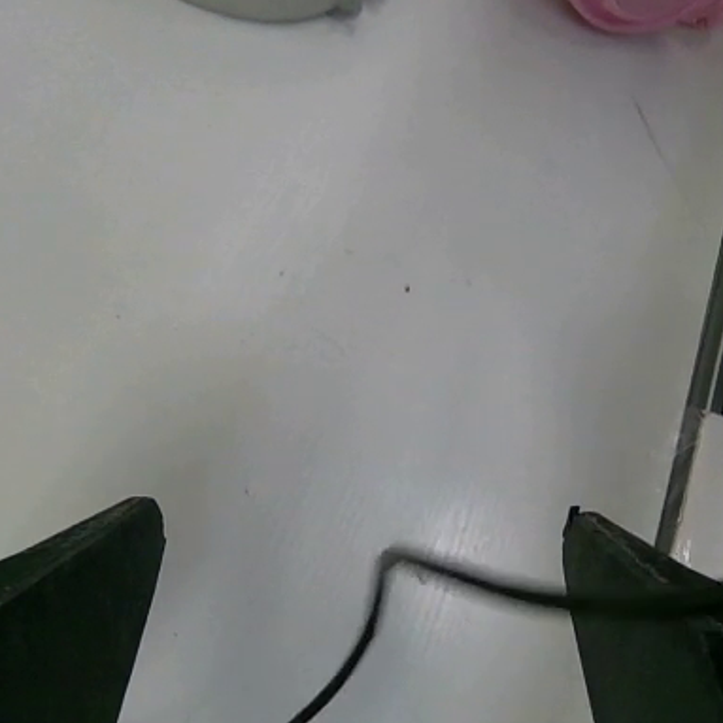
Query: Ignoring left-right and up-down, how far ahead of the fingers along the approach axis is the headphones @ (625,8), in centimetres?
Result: About 38.0 cm.
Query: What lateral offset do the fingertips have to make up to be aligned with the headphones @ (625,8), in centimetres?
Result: 13.9 cm to the right.
